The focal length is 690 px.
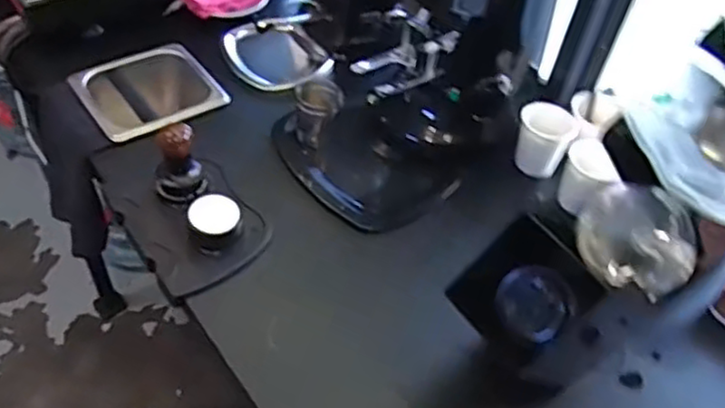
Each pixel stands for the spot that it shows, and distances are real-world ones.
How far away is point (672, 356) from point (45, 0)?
978 millimetres

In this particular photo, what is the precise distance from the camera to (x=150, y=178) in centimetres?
86.6

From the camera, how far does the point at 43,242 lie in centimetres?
198.2

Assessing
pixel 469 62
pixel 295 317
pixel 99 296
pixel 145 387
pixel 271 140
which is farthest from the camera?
pixel 99 296

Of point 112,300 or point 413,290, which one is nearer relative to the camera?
point 413,290

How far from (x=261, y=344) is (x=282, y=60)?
0.562 metres

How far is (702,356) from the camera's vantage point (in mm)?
792

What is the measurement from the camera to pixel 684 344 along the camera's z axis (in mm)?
801

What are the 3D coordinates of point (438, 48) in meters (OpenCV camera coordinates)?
(0.091, -0.188, 0.830)

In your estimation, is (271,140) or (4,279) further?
(4,279)

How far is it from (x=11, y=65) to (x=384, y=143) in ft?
2.006

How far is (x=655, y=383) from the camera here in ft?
2.444

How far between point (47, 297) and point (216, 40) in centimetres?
108.6

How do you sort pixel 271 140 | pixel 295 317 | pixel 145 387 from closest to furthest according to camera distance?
pixel 295 317, pixel 271 140, pixel 145 387

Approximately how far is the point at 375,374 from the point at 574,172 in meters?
0.357

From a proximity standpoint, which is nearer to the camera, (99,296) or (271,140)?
(271,140)

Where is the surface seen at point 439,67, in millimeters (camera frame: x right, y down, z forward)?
(98, -175, 883)

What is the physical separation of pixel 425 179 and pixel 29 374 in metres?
1.268

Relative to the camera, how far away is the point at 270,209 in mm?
858

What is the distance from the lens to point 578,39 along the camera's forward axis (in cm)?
95.2

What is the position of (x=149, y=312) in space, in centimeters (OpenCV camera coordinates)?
(-56.2, 28.5, 181.3)

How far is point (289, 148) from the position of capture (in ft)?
3.152

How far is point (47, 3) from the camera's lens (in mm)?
1023
